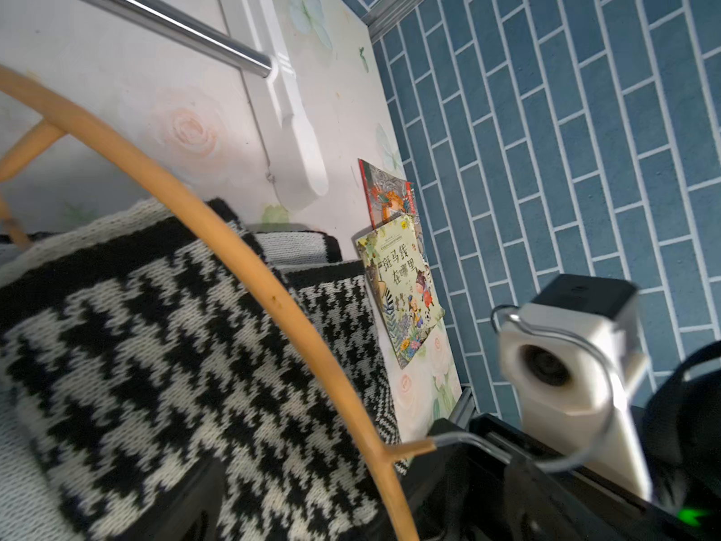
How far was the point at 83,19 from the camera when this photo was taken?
8.09 inches

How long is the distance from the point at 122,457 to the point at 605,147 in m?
0.652

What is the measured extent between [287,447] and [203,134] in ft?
0.767

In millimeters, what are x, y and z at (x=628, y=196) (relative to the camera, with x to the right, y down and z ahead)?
(416, -106, 471)

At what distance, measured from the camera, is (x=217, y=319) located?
0.522ft

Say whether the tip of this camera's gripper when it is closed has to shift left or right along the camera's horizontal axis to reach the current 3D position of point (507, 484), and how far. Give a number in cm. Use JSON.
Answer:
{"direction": "right", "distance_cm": 4.7}

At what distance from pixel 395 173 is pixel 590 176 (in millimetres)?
317

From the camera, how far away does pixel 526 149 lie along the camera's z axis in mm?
539

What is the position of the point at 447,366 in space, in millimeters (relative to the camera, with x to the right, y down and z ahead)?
(167, 174, 569)

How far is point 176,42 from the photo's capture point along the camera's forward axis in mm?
253

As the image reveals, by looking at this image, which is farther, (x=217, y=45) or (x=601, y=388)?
(x=217, y=45)

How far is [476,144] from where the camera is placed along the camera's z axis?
0.582 m

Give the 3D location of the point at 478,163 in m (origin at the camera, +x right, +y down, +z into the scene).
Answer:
(0.224, -0.187, 0.584)

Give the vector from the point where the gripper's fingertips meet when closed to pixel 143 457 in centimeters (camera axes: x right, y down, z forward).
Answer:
(-9.5, 1.9, 3.5)

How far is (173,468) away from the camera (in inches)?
5.28

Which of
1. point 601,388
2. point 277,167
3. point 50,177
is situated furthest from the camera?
point 277,167

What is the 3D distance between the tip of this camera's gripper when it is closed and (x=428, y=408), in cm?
41.6

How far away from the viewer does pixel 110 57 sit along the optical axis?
21.3 cm

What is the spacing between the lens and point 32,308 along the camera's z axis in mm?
111

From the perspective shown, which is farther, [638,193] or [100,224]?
[638,193]

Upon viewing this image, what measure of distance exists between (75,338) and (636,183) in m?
0.652

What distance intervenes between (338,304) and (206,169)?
15.0 centimetres

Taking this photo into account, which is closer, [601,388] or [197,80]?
[601,388]

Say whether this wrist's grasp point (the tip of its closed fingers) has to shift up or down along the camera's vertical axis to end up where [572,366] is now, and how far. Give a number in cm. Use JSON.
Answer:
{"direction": "up", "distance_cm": 2.6}

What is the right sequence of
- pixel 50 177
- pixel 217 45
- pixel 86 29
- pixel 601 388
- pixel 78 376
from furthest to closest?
pixel 217 45 > pixel 86 29 > pixel 50 177 > pixel 78 376 > pixel 601 388

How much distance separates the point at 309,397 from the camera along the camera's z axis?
18.2 centimetres

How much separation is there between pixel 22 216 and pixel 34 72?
0.081m
